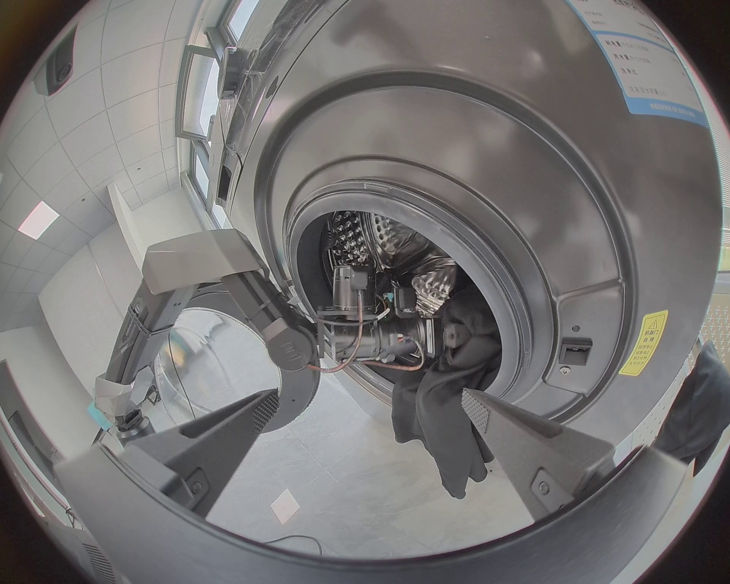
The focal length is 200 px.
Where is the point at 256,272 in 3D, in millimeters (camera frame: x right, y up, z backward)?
(-126, 21, -210)

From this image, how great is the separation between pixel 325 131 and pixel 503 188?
4.90 inches

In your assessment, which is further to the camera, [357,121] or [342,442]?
[342,442]

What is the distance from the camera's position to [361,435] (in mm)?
557

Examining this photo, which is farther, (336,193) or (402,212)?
(336,193)

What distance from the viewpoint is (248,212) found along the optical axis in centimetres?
26.6

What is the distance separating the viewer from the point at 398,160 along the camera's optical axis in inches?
4.22

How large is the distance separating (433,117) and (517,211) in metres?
0.064

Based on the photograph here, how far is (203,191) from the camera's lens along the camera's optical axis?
2653mm

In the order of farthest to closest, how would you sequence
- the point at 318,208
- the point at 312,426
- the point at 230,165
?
the point at 312,426 → the point at 230,165 → the point at 318,208

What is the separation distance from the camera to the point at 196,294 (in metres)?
0.289

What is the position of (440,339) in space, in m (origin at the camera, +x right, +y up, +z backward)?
(0.095, -0.062, -0.240)

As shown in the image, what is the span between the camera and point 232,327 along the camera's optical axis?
320 mm

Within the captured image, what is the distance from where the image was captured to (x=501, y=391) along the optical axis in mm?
155

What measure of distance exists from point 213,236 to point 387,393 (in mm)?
374

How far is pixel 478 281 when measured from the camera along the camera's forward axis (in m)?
0.116

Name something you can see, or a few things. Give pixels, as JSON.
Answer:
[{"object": "hanging cloth", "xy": [437, 425]}]

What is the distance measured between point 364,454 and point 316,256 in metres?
0.587
